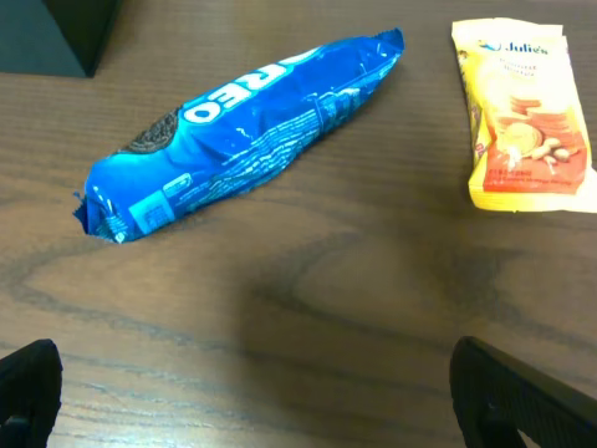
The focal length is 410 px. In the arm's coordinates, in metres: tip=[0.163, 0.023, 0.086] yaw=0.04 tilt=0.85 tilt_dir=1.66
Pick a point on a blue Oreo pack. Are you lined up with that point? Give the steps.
Blue Oreo pack: at (222, 144)
Spot straight below the gripper: (261, 386)
Offset right in the image ≈ -0.018 m
Offset up in the image ≈ 0.105 m
Image right, in the arm's axes = (cos(yaw), sin(yaw)) = (cos(0.04), sin(0.04)) = (0.999, 0.040)
Image up, in the arm's axes = (-sin(yaw), cos(yaw)) = (-0.040, 0.999)
Move = offset right × image right + offset up × image up = -0.018 × (0.999, 0.040) + 0.105 × (-0.040, 0.999) = (-0.022, 0.104) m
Goal = tip + move = (0.163, 0.023) + (-0.022, 0.104) = (0.141, 0.127) m
Distance to move = √((-0.022)² + 0.104²) = 0.106 m
Lined up (within 0.02 m)? 0.106 ≥ 0.02, so no
